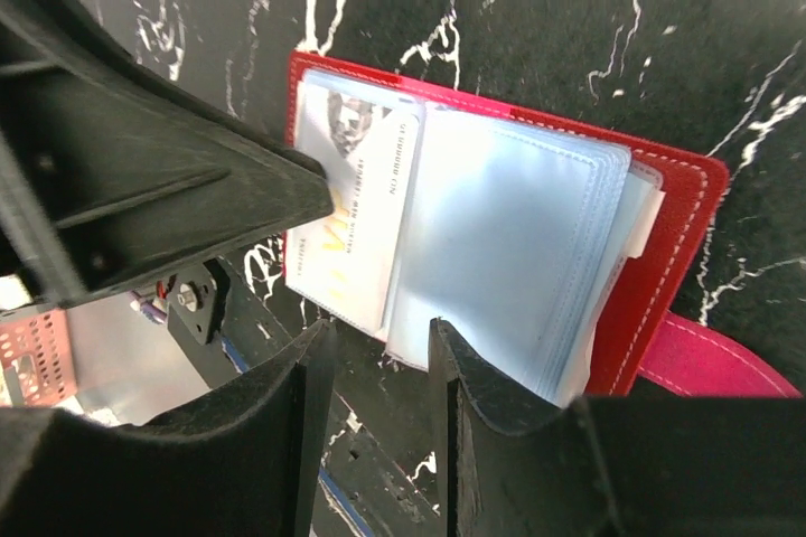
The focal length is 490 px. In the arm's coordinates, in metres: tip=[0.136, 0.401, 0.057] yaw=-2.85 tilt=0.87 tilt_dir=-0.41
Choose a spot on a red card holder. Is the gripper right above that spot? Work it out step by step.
Red card holder: at (694, 172)
Where the gripper would land: (437, 301)
Error right in the image ≈ 0.071 m
Error up in the image ≈ 0.051 m
Image right, in the arm's axes = (cos(yaw), sin(yaw)) = (cos(-2.85), sin(-2.85)) = (-0.958, -0.287)
Image up, in the arm's axes = (-sin(yaw), cos(yaw)) = (0.287, -0.958)
Move = error right * image right + error up * image up = 0.071 * (-0.958, -0.287) + 0.051 * (0.287, -0.958) = (-0.053, -0.069) m
Goal = tip + move = (0.136, 0.401) + (-0.053, -0.069) = (0.083, 0.332) m
Length of the move = sqrt((-0.053)^2 + (-0.069)^2) = 0.087 m
Lined up (within 0.02 m)? 0.087 >= 0.02, so no
